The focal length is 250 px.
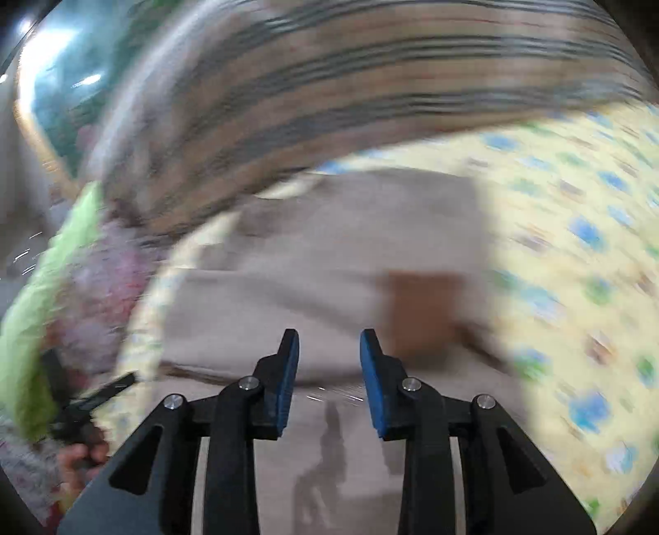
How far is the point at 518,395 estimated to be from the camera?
12.3 centimetres

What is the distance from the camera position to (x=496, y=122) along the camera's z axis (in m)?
0.234

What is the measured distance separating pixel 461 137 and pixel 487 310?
0.757 feet

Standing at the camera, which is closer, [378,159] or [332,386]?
[332,386]

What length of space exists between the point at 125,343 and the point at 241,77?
598 mm

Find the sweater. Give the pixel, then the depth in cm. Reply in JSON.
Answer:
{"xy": [313, 264], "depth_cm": 26.9}

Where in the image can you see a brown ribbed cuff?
[424,313]

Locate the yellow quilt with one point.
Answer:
(577, 268)

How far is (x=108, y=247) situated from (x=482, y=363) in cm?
76.3

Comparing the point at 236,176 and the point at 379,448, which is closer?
the point at 379,448

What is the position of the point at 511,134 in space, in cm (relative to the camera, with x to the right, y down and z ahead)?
(23.1, -17.2, 21.9)

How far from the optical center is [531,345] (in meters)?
0.135

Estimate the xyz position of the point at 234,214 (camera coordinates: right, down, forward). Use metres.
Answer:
(-0.169, -0.105, 0.433)

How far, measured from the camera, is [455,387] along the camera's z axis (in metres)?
0.153

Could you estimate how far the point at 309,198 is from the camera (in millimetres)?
326

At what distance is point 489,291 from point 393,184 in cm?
15.7

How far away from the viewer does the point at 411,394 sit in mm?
71

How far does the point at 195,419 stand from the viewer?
0.064 meters

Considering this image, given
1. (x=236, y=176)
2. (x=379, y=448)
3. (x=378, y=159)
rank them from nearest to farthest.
(x=379, y=448), (x=378, y=159), (x=236, y=176)

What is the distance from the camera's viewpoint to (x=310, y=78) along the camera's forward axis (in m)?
0.258
